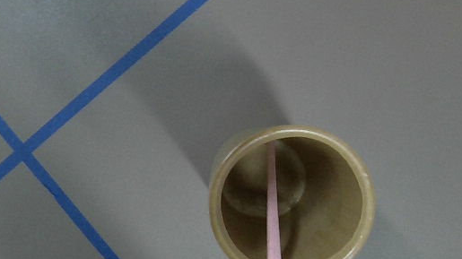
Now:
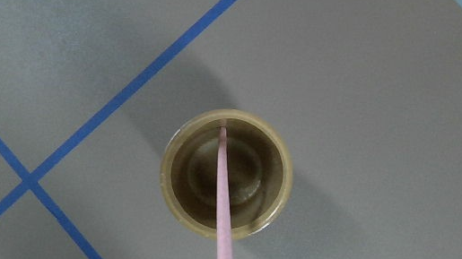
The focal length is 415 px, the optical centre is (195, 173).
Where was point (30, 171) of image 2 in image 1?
[22, 140]
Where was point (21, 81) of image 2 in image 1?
[12, 32]
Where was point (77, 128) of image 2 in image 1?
[79, 92]
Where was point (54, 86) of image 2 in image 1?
[51, 40]
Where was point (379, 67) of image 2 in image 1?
[439, 33]
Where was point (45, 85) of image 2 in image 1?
[41, 38]
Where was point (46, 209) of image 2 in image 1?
[41, 185]
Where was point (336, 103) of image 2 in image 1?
[385, 73]
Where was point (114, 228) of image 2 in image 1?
[120, 209]
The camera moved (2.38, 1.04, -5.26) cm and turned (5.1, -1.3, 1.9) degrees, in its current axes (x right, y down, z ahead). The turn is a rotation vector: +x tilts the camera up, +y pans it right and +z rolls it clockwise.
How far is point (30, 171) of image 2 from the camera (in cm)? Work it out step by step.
Same point in image 1: (22, 140)
Lens distortion: small
Without the rotation = (22, 140) rotated by (-5.1, 1.3, -1.9) degrees = (33, 183)
Disparity in y = 183 - 171 = 12 px
Pixels from centre = 183 - 173 = 10 px
Depth = (focal length * move down - pixels from centre * move ahead) / disparity = (415 * 1.04 - 10 * (-5.26)) / 12 = (431.6 - (-52.6)) / 12 = 484.2 / 12 = 40.4 cm
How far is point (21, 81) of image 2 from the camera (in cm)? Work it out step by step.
Same point in image 1: (12, 32)
Lens distortion: small
Without the rotation = (12, 32) rotated by (-5.1, 1.3, -1.9) degrees = (24, 79)
Disparity in x = 24 - 21 = 3 px, too small to triangulate
Estimated depth ~ 39.4 cm
